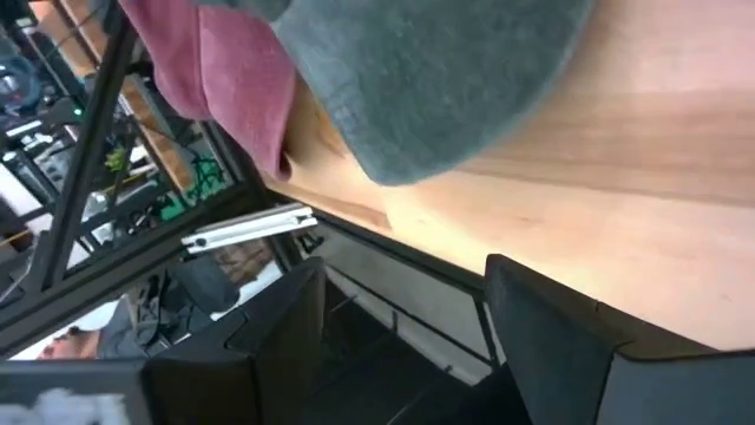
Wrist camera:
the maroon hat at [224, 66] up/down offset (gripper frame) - up: 5.6 cm
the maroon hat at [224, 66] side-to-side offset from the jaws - left: 10.2 cm
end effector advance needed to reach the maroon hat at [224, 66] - 14.9 cm
